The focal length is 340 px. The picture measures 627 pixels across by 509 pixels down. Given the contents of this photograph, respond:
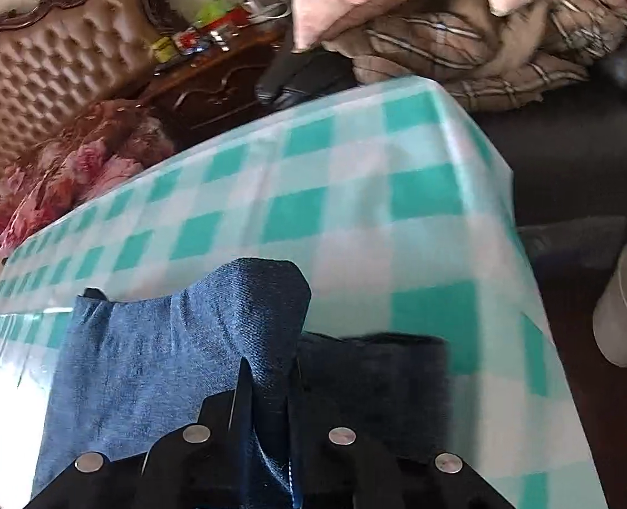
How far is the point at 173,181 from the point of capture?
0.433 metres

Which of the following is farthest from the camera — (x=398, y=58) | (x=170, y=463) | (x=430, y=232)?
(x=398, y=58)

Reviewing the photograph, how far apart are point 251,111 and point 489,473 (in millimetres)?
1113

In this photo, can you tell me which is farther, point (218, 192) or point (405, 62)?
point (405, 62)

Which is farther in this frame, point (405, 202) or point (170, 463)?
point (405, 202)

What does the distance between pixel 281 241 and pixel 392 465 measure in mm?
227

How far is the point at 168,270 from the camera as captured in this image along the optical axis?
320 mm

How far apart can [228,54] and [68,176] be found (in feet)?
2.243

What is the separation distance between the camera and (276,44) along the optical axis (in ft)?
2.854

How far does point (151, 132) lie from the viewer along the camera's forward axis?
109.5cm

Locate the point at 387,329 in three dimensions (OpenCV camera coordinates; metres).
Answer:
(0.045, 0.044, 0.197)

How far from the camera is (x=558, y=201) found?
18.64 inches

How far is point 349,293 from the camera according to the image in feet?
0.731

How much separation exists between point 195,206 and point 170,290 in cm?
11.1

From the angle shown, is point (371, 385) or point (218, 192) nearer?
point (371, 385)

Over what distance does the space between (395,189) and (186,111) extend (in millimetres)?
1014

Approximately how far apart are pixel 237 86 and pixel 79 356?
0.977 metres

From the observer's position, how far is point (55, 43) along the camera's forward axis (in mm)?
1022

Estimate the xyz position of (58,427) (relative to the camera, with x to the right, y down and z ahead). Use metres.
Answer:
(-0.205, 0.140, 0.194)

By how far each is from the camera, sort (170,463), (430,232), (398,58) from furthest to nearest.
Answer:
(398,58)
(430,232)
(170,463)

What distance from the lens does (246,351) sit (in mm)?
108

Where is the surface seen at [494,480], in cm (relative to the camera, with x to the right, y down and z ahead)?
(9.5, 10.8, 12.5)

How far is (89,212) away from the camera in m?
0.539
